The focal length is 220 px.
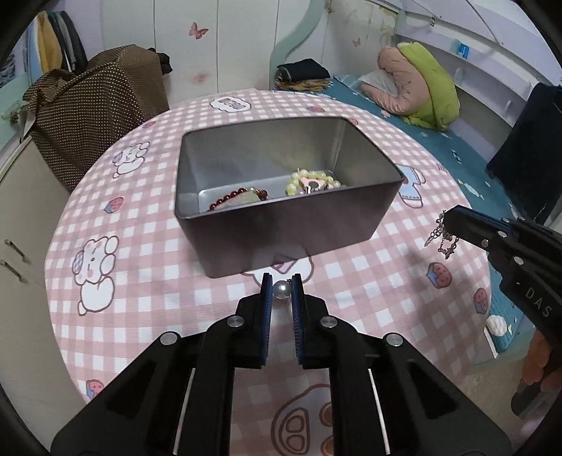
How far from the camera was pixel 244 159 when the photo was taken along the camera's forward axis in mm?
185

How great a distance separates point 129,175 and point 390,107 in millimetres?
1422

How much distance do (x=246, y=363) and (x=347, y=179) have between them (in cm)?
18.2

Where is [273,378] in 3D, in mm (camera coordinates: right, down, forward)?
(-5, 93, 107)

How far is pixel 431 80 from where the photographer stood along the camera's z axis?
855 mm

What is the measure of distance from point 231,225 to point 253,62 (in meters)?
1.534

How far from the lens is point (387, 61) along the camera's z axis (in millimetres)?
1005

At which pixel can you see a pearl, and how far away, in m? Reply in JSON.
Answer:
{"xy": [282, 289], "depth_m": 0.128}

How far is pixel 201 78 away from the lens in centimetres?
110.2

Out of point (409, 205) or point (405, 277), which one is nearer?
point (405, 277)

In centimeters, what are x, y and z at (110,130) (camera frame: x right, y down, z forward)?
(-57.2, -32.0, 49.6)

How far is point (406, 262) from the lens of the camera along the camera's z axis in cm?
16.2

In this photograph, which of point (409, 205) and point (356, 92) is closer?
point (409, 205)

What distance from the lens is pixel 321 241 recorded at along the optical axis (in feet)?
0.491

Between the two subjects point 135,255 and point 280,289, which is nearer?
point 280,289

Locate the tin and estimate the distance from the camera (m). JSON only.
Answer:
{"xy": [281, 225], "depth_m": 0.121}

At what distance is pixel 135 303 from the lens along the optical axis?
128mm

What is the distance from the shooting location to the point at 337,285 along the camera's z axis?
15.0 cm

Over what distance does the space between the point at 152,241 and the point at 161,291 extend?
0.158 feet
